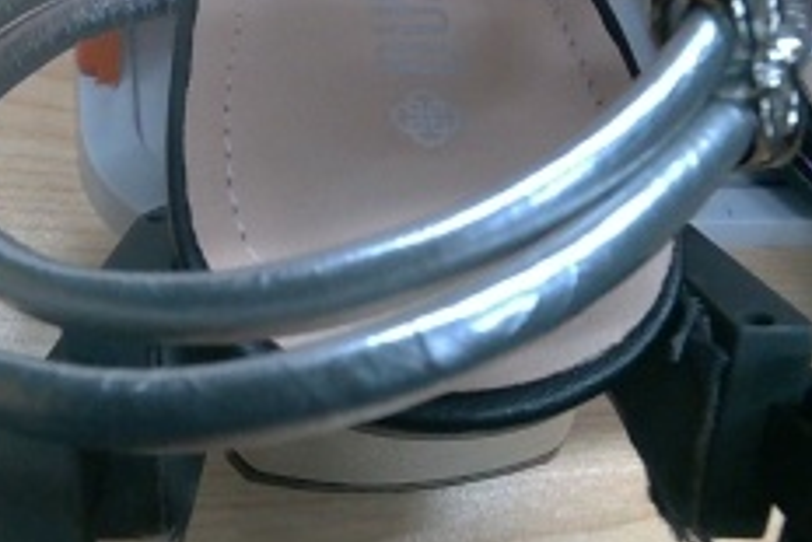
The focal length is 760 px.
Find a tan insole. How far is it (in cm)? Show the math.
Position in the image: (404, 54)
Opposite edges: (194, 59), (621, 59)
Apparent size = 621 - 194 = 427 px
Physical size: about 4.9 cm
Distance from the camera = focal length * physical size / apparent size = 760 * 4.9 / 427 = 8.7 cm
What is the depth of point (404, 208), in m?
0.077
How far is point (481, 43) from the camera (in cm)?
8.9
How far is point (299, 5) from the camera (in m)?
0.091
